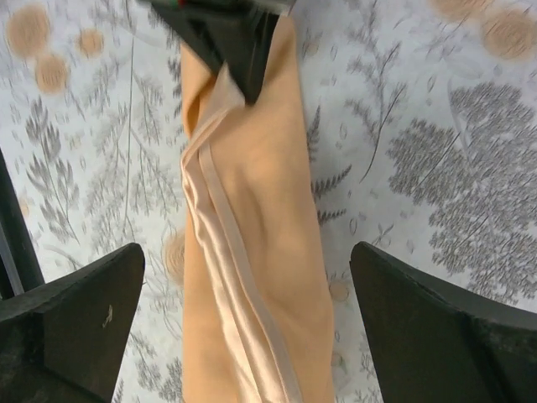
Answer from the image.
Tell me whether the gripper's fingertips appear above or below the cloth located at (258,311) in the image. Above
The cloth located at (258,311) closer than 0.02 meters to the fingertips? No
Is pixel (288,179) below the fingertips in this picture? No
